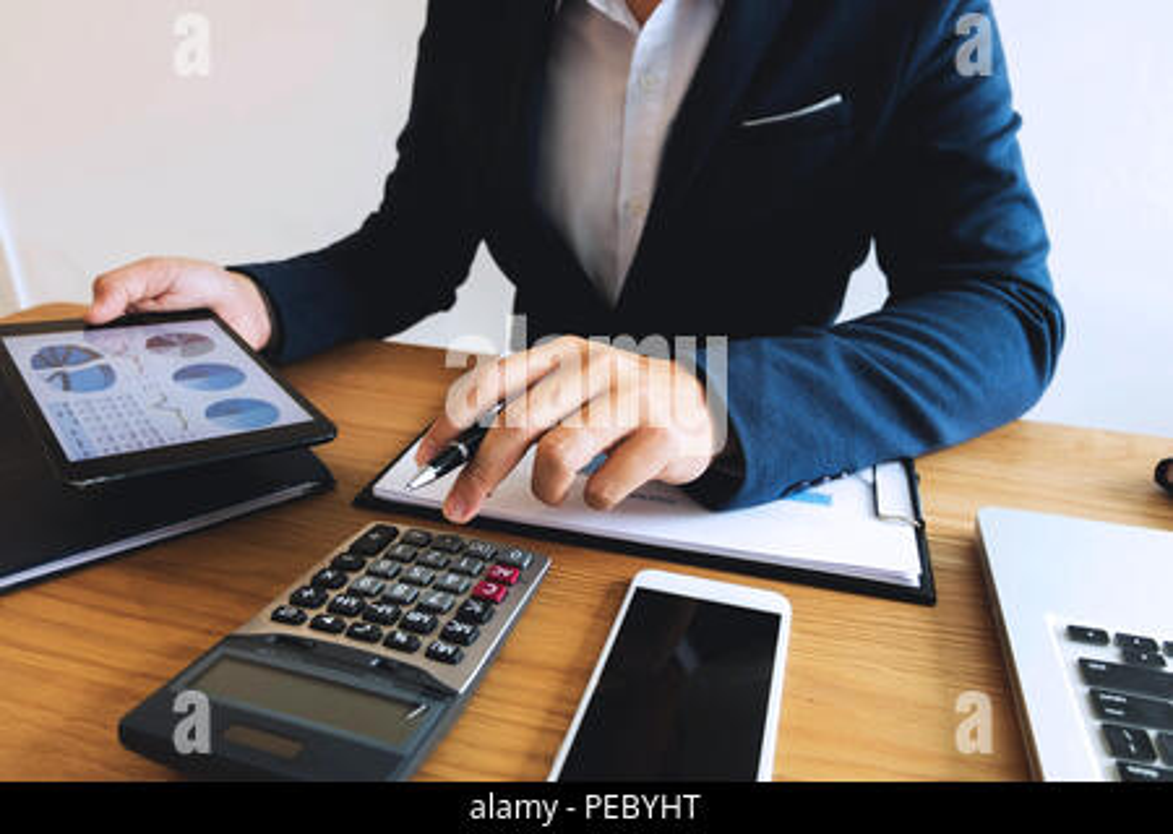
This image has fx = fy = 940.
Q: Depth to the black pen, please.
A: Close to 46.3 cm.
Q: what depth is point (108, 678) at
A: The camera is 37.3 cm from point (108, 678).
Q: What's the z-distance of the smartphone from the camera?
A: Roughly 36.4 cm.
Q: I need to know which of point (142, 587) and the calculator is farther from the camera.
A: Point (142, 587) is further away.
